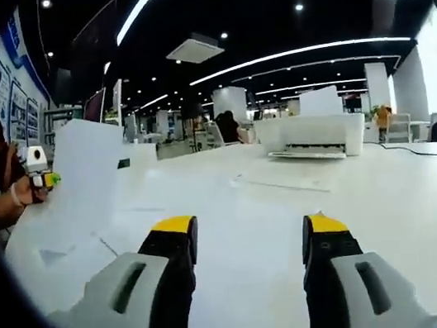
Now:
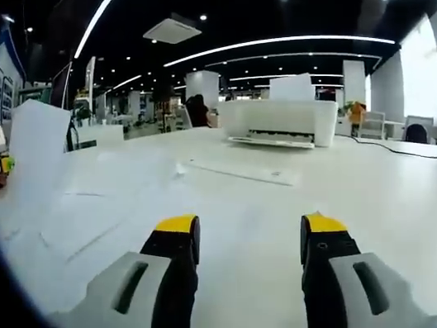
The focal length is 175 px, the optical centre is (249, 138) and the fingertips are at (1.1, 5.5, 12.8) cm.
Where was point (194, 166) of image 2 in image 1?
[242, 181]
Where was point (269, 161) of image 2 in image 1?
[306, 173]
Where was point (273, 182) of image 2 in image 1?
[311, 191]
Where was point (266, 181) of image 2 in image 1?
[305, 191]
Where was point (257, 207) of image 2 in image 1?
[295, 216]
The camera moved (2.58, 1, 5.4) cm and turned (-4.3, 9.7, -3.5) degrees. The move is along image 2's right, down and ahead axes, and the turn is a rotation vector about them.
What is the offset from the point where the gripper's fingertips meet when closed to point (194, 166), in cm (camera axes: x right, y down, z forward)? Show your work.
Match in image 1: (242, 181)
Lens distortion: too large to triangulate
Depth by eye: about 35.0 cm
Right of the camera: about -11.4 cm
Down from the camera: about 5.8 cm
Offset = (right, down, depth) - fingertips = (-11.4, 5.8, 35.0) - (1.1, 5.5, 12.8) = (-12.5, 0.3, 22.2) cm
If I closed now, would that point be between the fingertips? no
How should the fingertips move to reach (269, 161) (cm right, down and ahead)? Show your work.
Match in image 1: (306, 173)
Lens distortion: small
With the camera's turn undone = (306, 173) rotated by (4.3, -9.7, 3.5) degrees = (272, 161)
Parallax in x = 272 - 269 = 3 px, too small to triangulate
Depth by eye: about 38.7 cm
Right of the camera: about 4.6 cm
Down from the camera: about 5.1 cm
Offset = (right, down, depth) - fingertips = (4.6, 5.1, 38.7) - (1.1, 5.5, 12.8) = (3.5, -0.4, 25.9) cm
If I closed now, would that point be between the fingertips? no
